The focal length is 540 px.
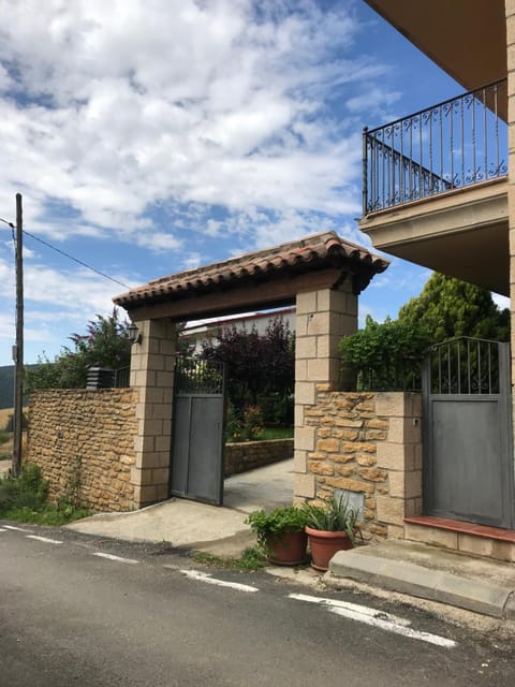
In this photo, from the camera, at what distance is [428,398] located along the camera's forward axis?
5.79 meters

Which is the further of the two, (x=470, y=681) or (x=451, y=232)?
(x=451, y=232)

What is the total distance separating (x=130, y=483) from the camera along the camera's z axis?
938cm

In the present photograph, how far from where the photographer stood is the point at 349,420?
6121mm

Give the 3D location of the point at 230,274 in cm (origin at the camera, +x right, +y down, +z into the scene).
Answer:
(-39, -97, 754)

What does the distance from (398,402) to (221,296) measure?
3.53 meters

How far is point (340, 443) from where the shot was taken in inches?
243

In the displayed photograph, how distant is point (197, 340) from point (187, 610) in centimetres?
1800

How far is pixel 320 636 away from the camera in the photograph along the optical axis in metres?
3.83

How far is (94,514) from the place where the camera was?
975cm

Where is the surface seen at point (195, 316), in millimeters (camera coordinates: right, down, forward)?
(-1027, -455, 8914)

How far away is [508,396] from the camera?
516 centimetres

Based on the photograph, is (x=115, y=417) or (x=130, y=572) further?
(x=115, y=417)

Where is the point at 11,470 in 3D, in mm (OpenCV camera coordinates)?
(-6590, 3403, 14336)

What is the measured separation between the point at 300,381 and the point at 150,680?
3988 mm

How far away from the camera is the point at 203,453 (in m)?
8.94

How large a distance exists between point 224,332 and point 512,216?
45.0 ft

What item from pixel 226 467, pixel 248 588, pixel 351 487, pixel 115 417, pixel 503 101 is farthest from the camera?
pixel 226 467

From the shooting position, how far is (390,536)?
5609 millimetres

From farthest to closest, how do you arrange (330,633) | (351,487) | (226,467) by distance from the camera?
(226,467)
(351,487)
(330,633)

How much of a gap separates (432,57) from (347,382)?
4693 mm

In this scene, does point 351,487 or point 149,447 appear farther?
point 149,447

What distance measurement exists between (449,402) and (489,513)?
115 cm
